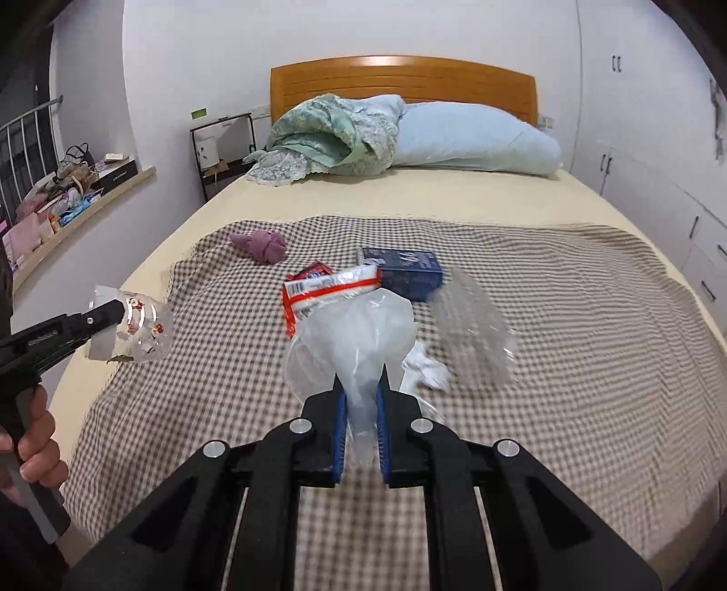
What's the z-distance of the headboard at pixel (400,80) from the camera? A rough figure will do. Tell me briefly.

The z-distance from the camera to the headboard at pixel (400,80) is 128 centimetres.

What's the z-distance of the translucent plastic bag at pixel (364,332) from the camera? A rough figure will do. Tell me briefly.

The z-distance from the camera to the translucent plastic bag at pixel (364,332) is 11 centimetres.

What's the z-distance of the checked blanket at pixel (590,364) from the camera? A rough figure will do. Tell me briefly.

The z-distance from the camera to the checked blanket at pixel (590,364) is 31 centimetres.

